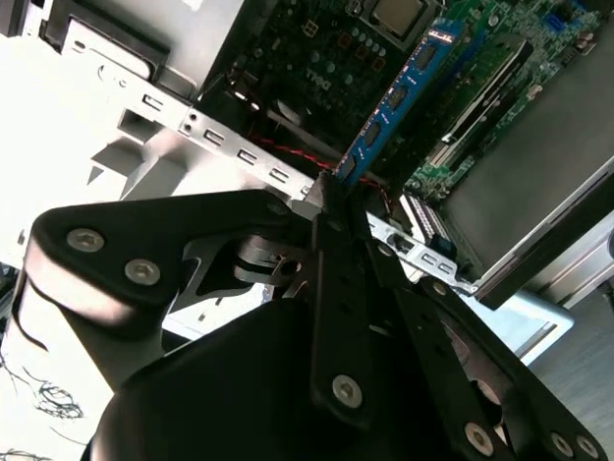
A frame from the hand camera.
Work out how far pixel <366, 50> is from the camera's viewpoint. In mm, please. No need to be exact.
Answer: 337
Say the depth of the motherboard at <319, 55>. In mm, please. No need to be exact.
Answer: 344
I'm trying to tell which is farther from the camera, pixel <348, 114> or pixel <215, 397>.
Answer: pixel <348, 114>
